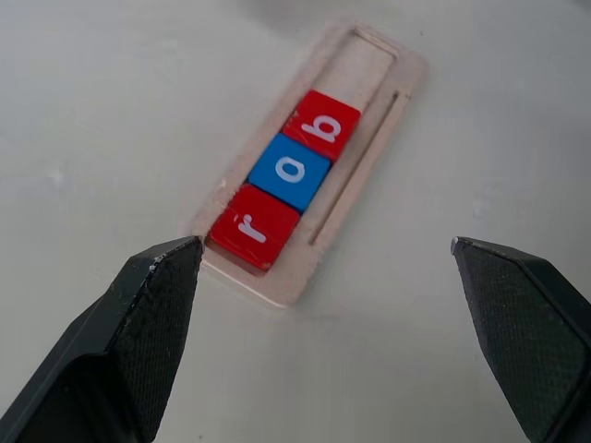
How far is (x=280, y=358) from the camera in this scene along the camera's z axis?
0.509 ft

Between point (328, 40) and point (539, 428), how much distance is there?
0.211 metres

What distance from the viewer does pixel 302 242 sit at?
0.558 ft

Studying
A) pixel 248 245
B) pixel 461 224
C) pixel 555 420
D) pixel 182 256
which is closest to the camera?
pixel 555 420

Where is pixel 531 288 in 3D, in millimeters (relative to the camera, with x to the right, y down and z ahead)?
(45, 12, 69)

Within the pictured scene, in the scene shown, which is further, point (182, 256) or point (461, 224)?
point (461, 224)

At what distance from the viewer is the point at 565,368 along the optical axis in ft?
0.198

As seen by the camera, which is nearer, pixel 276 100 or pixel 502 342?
pixel 502 342

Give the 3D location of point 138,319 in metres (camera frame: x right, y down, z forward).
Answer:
(-0.028, 0.017, 0.064)

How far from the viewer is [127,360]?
6.0 cm

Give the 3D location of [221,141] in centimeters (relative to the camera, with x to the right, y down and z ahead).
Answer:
(-3.8, -4.2, 18.7)

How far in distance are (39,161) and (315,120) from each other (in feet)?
0.439

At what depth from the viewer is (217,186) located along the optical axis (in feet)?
0.588

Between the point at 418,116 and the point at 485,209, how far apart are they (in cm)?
6.3

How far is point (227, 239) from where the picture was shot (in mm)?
161

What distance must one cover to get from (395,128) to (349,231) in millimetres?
67

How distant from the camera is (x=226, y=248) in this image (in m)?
0.160

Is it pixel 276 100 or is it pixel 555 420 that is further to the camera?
pixel 276 100

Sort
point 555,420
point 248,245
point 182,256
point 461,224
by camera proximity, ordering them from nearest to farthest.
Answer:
point 555,420
point 182,256
point 248,245
point 461,224

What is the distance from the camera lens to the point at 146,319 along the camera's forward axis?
0.217 feet

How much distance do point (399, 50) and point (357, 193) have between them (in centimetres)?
10.1

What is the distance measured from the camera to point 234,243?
16.1 centimetres

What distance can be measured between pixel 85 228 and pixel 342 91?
149 mm
